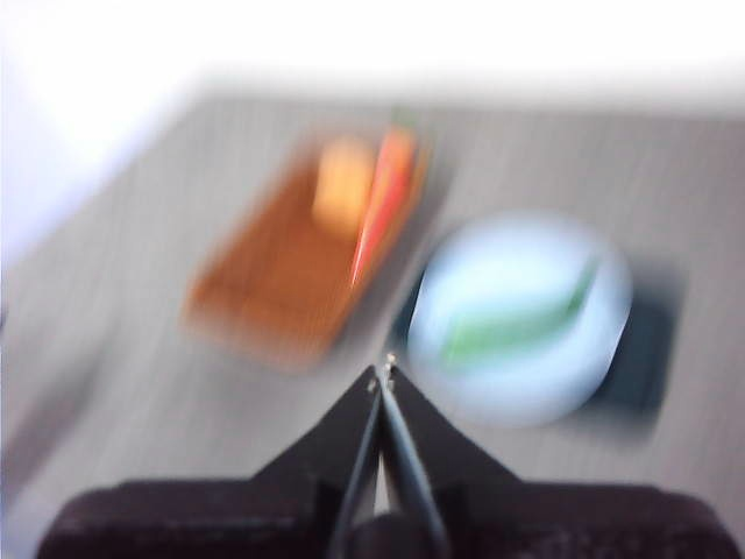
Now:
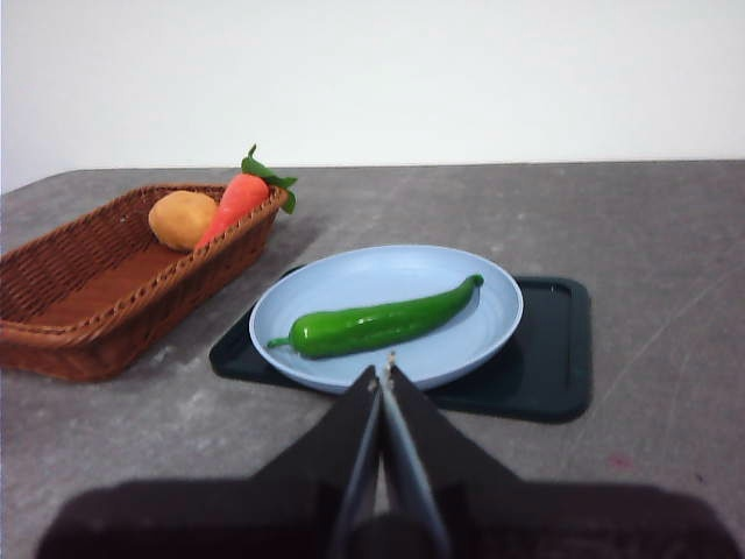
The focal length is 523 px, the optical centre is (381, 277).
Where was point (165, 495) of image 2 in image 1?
on the gripper
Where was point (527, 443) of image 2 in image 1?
[618, 426]
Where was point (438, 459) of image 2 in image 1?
on the gripper
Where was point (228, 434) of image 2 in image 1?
hidden
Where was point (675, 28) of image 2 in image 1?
out of view
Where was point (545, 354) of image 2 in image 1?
[641, 350]
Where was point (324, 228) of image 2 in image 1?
[456, 178]
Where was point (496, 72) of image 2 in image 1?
out of view
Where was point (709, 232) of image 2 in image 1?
out of view
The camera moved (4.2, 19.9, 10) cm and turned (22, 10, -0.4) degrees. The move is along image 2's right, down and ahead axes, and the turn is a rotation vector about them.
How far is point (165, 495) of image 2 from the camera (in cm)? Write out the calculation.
Match in image 1: it moves with the camera, so can't triangulate
Estimated depth ≈ 5.6 cm
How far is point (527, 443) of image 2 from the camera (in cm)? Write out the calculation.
Match in image 1: (618, 426)
Lens distortion: small
Without the rotation = (618, 426) rotated by (-22, -10, 0.4) degrees = (549, 665)
Parallax in y = 665 - 443 = 222 px
Pixels from centre = 665 - 277 = 388 px
Depth = (focal length · move down - pixels from centre · move ahead) / parallax = (523 · 19.9 - 388 · 10) / 222 = (10407.7 - 3880) / 222 = 6527.7 / 222 = 29.4 cm
